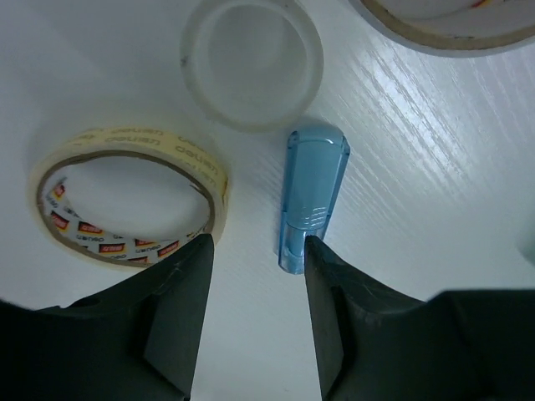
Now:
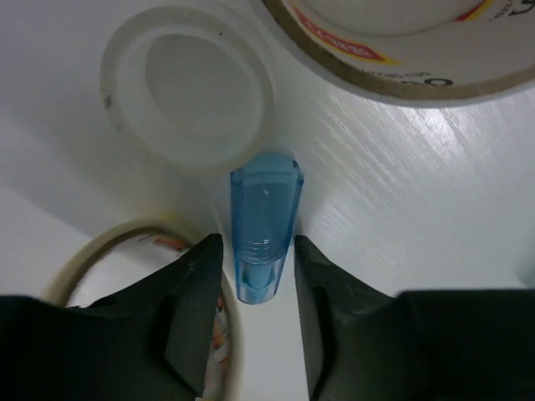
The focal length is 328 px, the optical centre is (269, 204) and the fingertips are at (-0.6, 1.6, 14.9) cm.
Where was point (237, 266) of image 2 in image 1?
[282, 229]
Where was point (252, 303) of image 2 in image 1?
[291, 272]
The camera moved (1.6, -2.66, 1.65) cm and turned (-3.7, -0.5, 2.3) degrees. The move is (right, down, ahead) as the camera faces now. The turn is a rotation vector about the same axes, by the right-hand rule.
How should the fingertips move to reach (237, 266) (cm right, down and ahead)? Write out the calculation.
Same point in image 1: (282, 229)
Lens distortion: small
Without the rotation = (282, 229) rotated by (3.7, 0.5, -2.3) degrees = (285, 207)
Shift in y = 207 − 266 = -59 px
Pixels from centre = 207 − 204 = 3 px
Depth = (focal length × move down − pixels from centre × move ahead) ÷ shift = (328 × (-2.66) − 3 × 1.65) ÷ (-59) = (-872.48 − 4.95) ÷ (-59) = -877.43 ÷ (-59) = 14.9 cm
Right of the camera = (x − centre x) × depth ÷ focal length = (237 − 269) × 14.9 ÷ 328 = -1.5 cm
Down from the camera = (y − centre y) × depth ÷ focal length = (266 − 204) × 14.9 ÷ 328 = 2.8 cm
Offset = (right, down, depth) − fingertips = (-1.5, 2.8, 14.9) − (-0.6, 1.6, 14.9) = (-0.9, 1.2, 0.0) cm
Would closing now pinch that exact spot? yes
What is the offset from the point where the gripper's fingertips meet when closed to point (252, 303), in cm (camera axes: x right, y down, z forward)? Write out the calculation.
Same point in image 1: (291, 272)
Lens distortion: small
Without the rotation = (291, 272) rotated by (3.7, 0.5, -2.3) degrees = (296, 249)
Shift in y = 249 − 303 = -54 px
Pixels from centre = 249 − 204 = 45 px
Depth = (focal length × move down − pixels from centre × move ahead) ÷ shift = (328 × (-2.66) − 45 × 1.65) ÷ (-54) = (-872.48 − 74.25) ÷ (-54) = -946.73 ÷ (-54) = 17.5 cm
Right of the camera = (x − centre x) × depth ÷ focal length = (252 − 269) × 17.5 ÷ 328 = -0.9 cm
Down from the camera = (y − centre y) × depth ÷ focal length = (303 − 204) × 17.5 ÷ 328 = 5.3 cm
Offset = (right, down, depth) − fingertips = (-0.9, 5.3, 17.5) − (-0.6, 1.6, 14.9) = (-0.3, 3.7, 2.6) cm
Would closing now pinch that exact spot? no
